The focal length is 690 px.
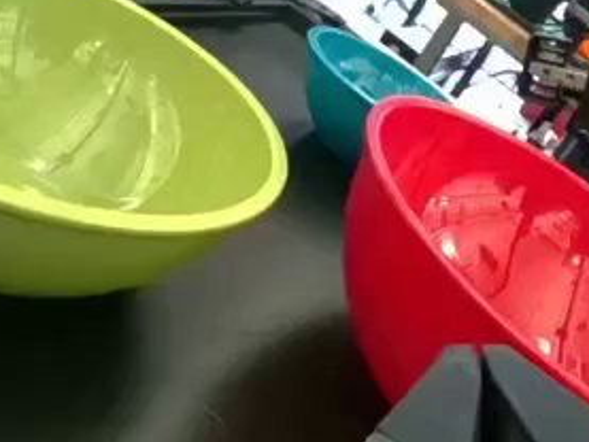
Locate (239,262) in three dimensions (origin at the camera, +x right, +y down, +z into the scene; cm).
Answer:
(-2.8, 2.3, 38.2)

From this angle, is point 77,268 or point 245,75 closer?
point 77,268

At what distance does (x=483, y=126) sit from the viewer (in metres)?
0.406

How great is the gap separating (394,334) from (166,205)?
0.125 meters

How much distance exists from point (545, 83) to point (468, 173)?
244 mm

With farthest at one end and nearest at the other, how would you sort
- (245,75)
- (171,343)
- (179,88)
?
(245,75) > (179,88) > (171,343)

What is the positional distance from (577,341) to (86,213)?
30.4 centimetres

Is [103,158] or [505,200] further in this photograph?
[505,200]

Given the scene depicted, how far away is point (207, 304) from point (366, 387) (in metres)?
0.089

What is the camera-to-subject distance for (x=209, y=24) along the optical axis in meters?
0.637

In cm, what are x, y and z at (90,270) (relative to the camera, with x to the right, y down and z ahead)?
(-6.6, 1.7, 24.3)

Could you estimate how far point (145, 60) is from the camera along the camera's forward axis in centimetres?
35.8

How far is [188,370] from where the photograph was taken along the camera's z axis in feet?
0.966

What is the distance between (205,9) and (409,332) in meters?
0.461

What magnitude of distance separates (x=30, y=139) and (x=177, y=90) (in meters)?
0.070

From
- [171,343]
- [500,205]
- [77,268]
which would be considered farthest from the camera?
[500,205]

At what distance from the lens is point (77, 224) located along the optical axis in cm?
21.6

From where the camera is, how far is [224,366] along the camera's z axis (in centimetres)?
30.8

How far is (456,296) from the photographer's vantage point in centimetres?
23.4

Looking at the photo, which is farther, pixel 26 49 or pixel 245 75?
pixel 245 75

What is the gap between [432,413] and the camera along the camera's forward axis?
77mm

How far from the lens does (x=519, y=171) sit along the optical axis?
0.424 metres

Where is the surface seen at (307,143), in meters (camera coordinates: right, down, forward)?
(0.012, -0.062, 0.566)
